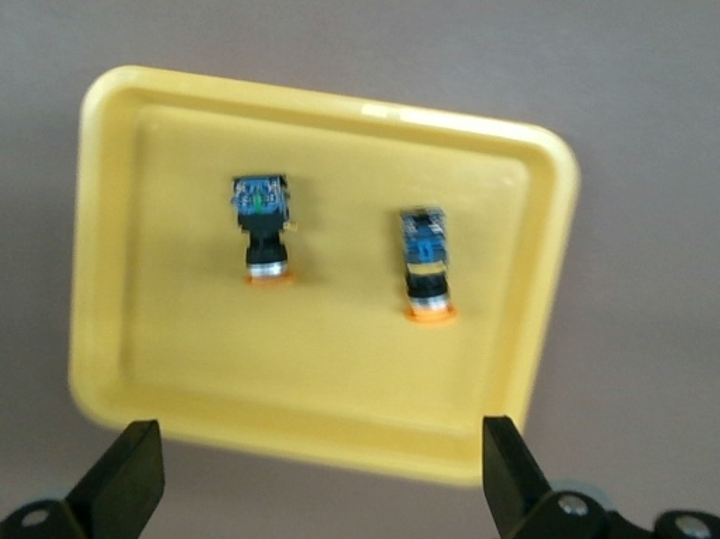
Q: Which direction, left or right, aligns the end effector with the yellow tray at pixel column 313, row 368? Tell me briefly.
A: Confirmed: left.
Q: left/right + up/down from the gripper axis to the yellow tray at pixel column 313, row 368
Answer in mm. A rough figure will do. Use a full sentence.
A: It's 21mm to the left and 77mm down in the gripper's frame.
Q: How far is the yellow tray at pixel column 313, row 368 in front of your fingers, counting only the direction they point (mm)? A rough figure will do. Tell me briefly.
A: I'd say 249mm.
